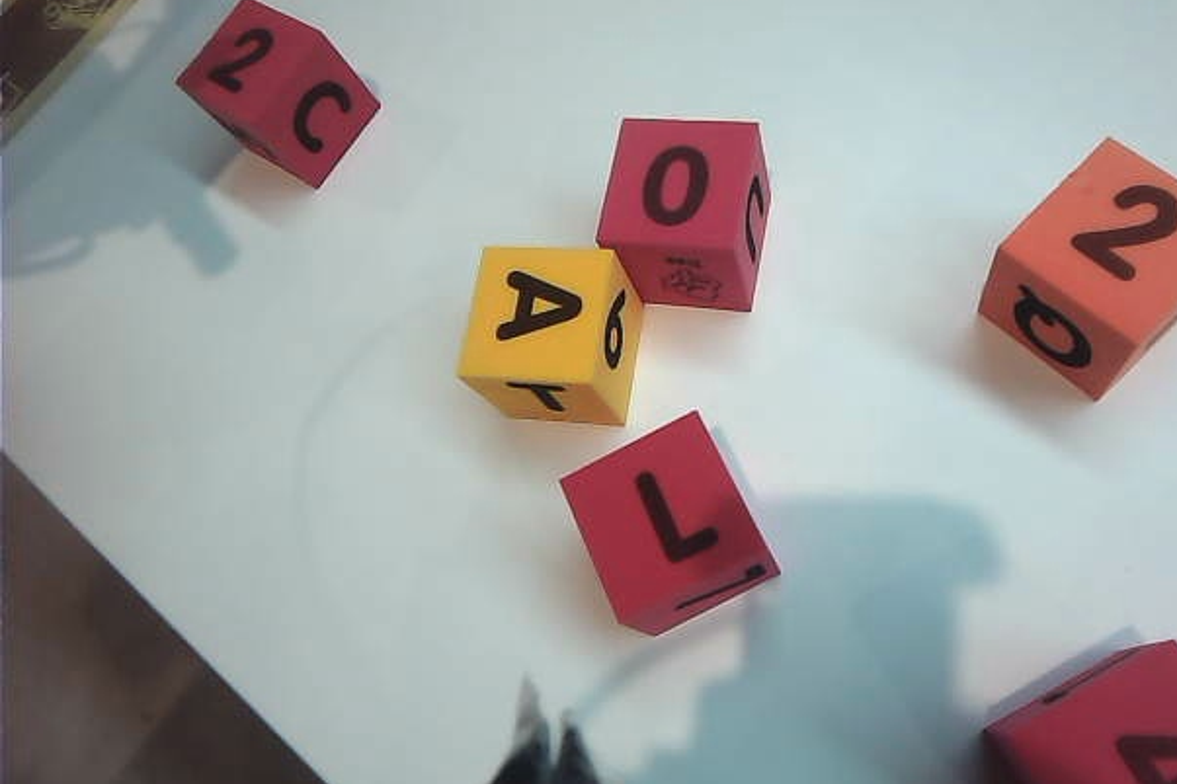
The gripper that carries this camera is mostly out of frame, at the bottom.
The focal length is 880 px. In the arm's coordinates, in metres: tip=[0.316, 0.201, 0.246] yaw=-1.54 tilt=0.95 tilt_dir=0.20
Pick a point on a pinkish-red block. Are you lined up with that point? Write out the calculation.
Pinkish-red block: pixel (670, 533)
Spot straight below the gripper: (761, 756)
Gap right in the picture ≈ -0.021 m
Gap up in the picture ≈ 0.063 m
Picture right, in the arm's axes = (cos(yaw), sin(yaw)) = (cos(-1.54), sin(-1.54)) = (0.031, -1.000)
Picture up, in the arm's axes = (-sin(yaw), cos(yaw)) = (1.000, 0.031)
Move = gap right × picture right + gap up × picture up = -0.021 × (0.031, -1.000) + 0.063 × (1.000, 0.031) = (0.062, 0.023) m
Target = tip + move = (0.316, 0.201) + (0.062, 0.023) = (0.378, 0.224) m
Distance to move = √(0.062² + 0.023²) = 0.066 m
Lined up (within 0.02 m)? 0.066 ≥ 0.02, so no
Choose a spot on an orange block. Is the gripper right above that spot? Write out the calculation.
Orange block: pixel (1099, 270)
Spot straight below the gripper: (761, 756)
Gap right in the picture ≈ 0.110 m
Gap up in the picture ≈ 0.139 m
Picture right, in the arm's axes = (cos(yaw), sin(yaw)) = (cos(-1.54), sin(-1.54)) = (0.031, -1.000)
Picture up, in the arm's axes = (-sin(yaw), cos(yaw)) = (1.000, 0.031)
Move = gap right × picture right + gap up × picture up = 0.110 × (0.031, -1.000) + 0.139 × (1.000, 0.031) = (0.142, -0.106) m
Target = tip + move = (0.316, 0.201) + (0.142, -0.106) = (0.458, 0.095) m
Distance to move = √(0.142² + (-0.106)²) = 0.177 m
Lined up (within 0.02 m)? 0.177 ≥ 0.02, so no
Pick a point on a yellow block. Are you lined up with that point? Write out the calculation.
Yellow block: pixel (549, 352)
Spot straight below the gripper: (761, 756)
Gap right in the picture ≈ -0.063 m
Gap up in the picture ≈ 0.127 m
Picture right, in the arm's axes = (cos(yaw), sin(yaw)) = (cos(-1.54), sin(-1.54)) = (0.031, -1.000)
Picture up, in the arm's axes = (-sin(yaw), cos(yaw)) = (1.000, 0.031)
Move = gap right × picture right + gap up × picture up = -0.063 × (0.031, -1.000) + 0.127 × (1.000, 0.031) = (0.125, 0.067) m
Target = tip + move = (0.316, 0.201) + (0.125, 0.067) = (0.441, 0.268) m
Distance to move = √(0.125² + 0.067²) = 0.142 m
Lined up (within 0.02 m)? 0.142 ≥ 0.02, so no
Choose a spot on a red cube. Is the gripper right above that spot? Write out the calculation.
Red cube: pixel (270, 78)
Spot straight below the gripper: (761, 756)
Gap right in the picture ≈ -0.192 m
Gap up in the picture ≈ 0.261 m
Picture right, in the arm's axes = (cos(yaw), sin(yaw)) = (cos(-1.54), sin(-1.54)) = (0.031, -1.000)
Picture up, in the arm's axes = (-sin(yaw), cos(yaw)) = (1.000, 0.031)
Move = gap right × picture right + gap up × picture up = -0.192 × (0.031, -1.000) + 0.261 × (1.000, 0.031) = (0.255, 0.200) m
Target = tip + move = (0.316, 0.201) + (0.255, 0.200) = (0.571, 0.401) m
Distance to move = √(0.255² + 0.200²) = 0.324 m
Lined up (within 0.02 m)? 0.324 ≥ 0.02, so no
